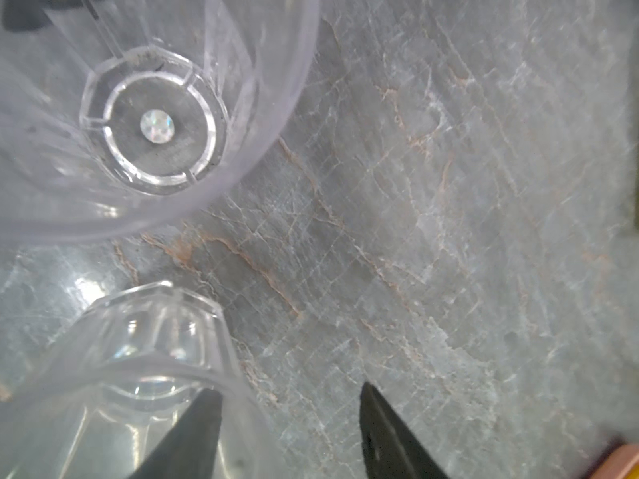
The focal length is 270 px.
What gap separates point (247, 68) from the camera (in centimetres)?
12.9

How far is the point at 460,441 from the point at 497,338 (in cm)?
7.0

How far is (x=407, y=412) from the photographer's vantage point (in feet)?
0.573

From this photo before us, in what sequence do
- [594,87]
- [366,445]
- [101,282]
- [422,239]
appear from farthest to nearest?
[594,87], [422,239], [101,282], [366,445]

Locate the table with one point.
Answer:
(450, 208)

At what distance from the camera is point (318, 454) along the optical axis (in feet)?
0.505

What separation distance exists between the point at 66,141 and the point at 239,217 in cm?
7.7

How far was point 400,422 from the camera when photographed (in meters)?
0.076

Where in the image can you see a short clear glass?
(159, 331)

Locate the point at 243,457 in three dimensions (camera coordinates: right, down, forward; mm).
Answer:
(-41, 109, 138)

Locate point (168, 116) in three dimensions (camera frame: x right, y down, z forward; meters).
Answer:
(-0.070, -0.053, 0.117)

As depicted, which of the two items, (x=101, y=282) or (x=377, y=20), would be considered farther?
(x=377, y=20)

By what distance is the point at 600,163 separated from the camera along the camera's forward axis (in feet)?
0.738

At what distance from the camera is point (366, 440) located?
90mm

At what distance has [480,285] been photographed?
0.190 meters

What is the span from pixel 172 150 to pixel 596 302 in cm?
31.8

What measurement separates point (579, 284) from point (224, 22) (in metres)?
0.291

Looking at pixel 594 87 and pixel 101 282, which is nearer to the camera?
pixel 101 282

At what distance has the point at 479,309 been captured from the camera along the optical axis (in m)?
0.191
